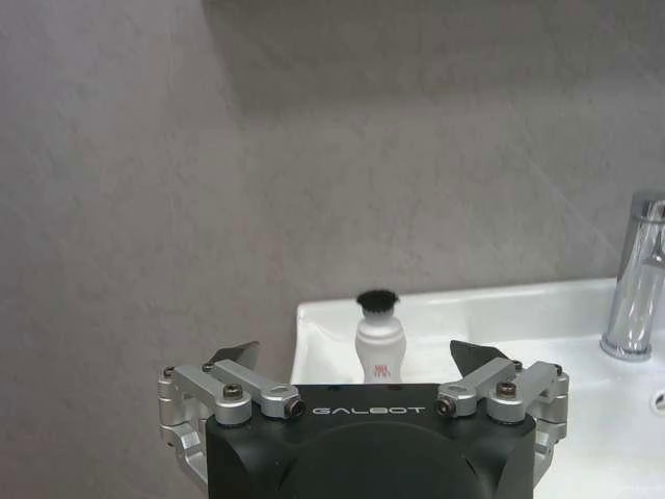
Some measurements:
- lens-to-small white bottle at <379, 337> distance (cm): 33.3
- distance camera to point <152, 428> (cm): 61.0
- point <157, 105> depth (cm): 48.0
